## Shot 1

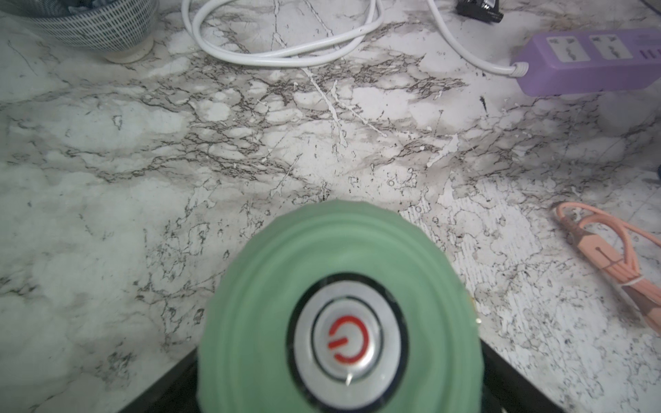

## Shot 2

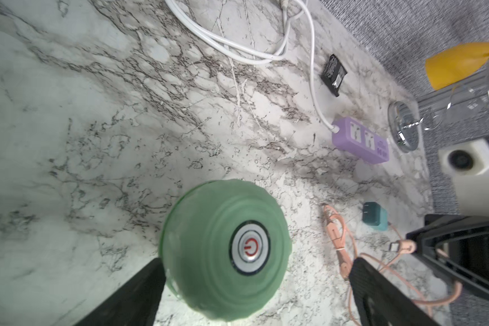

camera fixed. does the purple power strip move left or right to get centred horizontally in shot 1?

left

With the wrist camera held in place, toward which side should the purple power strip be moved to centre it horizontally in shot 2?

left

